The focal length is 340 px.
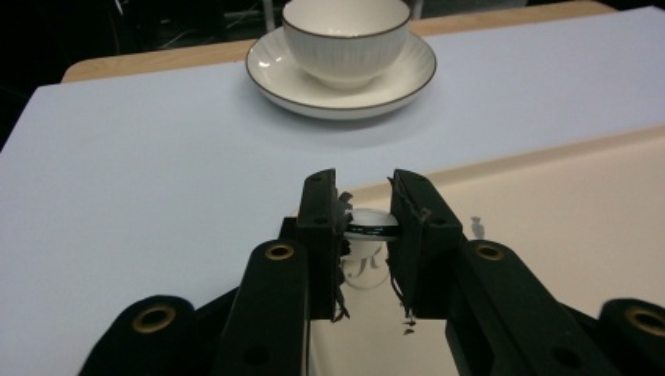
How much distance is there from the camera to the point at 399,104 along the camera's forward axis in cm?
28.5

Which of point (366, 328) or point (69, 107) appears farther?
point (69, 107)

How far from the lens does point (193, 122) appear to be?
30.9 cm

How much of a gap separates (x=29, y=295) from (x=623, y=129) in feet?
1.533

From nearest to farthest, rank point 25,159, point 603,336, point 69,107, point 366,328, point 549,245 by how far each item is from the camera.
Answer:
point 603,336 < point 366,328 < point 549,245 < point 25,159 < point 69,107

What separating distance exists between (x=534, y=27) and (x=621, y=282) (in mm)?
372

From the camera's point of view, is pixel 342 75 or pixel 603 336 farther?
pixel 342 75

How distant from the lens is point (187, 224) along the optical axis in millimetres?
233

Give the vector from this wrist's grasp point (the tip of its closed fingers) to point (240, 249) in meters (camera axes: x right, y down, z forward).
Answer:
(-0.069, 0.038, 0.108)

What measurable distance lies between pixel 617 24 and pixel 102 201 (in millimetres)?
626

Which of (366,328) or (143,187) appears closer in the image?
(366,328)

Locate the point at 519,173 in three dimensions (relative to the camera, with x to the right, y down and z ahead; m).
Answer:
(0.144, -0.012, 0.260)

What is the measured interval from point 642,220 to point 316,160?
23.6cm

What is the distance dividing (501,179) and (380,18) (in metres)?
0.194

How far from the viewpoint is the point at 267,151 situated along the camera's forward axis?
28.3 centimetres

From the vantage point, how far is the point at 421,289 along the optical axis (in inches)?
3.20

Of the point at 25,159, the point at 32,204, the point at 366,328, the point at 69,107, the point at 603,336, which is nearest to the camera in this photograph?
the point at 603,336

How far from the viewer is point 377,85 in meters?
0.335

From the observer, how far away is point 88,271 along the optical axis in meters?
0.209

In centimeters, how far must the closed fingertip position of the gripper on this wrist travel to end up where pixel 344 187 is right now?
14.4

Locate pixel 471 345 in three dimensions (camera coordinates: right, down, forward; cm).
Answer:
(2.8, 3.2, 6.9)

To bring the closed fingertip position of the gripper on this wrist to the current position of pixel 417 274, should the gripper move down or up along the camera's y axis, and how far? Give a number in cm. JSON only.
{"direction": "down", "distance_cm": 1.9}

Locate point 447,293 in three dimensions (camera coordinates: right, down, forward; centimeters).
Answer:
(2.7, 2.5, 8.1)

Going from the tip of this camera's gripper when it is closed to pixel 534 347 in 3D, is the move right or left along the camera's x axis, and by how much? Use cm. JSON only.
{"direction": "right", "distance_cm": 2.0}

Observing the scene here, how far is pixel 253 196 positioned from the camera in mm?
250

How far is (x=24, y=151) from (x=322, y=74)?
10.21 inches

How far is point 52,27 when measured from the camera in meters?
1.114
